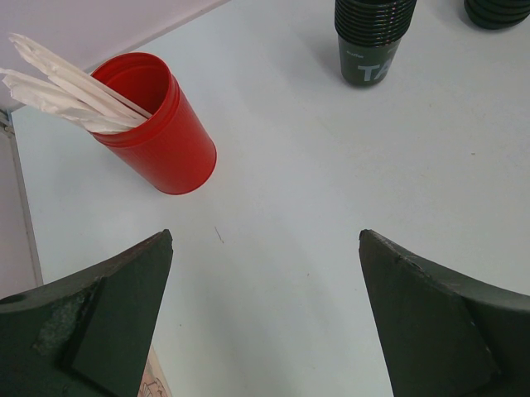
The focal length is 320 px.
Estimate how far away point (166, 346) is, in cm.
38.4
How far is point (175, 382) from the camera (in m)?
0.37
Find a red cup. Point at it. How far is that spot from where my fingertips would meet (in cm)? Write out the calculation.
Where the fingertips would meet: pixel (263, 239), depth ≈ 14.9 cm
Red cup: pixel (170, 149), depth ≈ 35.9 cm
Ahead = object depth − fingertip depth = 35.9 − 14.9 = 21.0 cm
Right of the fingertips ≈ -10.7 cm
Down from the fingertips ≈ -7.5 cm
Straight-line distance = √(ahead² + right² + down²) = √(21.0² + (-10.7)² + (-7.5)²) = 24.7 cm
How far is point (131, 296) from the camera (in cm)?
10.6
